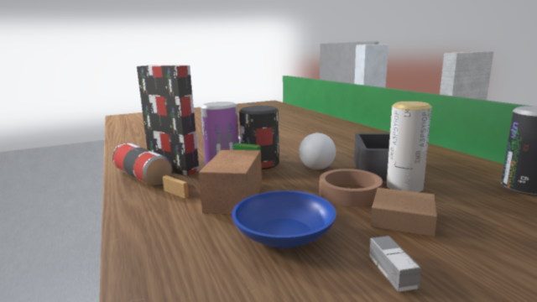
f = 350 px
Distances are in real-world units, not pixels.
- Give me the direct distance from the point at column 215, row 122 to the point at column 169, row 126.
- 8.1 centimetres.
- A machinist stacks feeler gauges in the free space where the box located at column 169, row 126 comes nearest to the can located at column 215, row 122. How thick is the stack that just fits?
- 1.3 centimetres.
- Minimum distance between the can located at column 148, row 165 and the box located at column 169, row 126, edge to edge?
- 0.7 centimetres.
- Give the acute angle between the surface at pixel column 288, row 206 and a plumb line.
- 48 deg.
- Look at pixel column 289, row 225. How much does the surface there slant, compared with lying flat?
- 0 deg.
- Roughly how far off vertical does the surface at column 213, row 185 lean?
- 0 deg.
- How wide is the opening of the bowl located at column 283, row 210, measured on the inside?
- 11.5 centimetres.
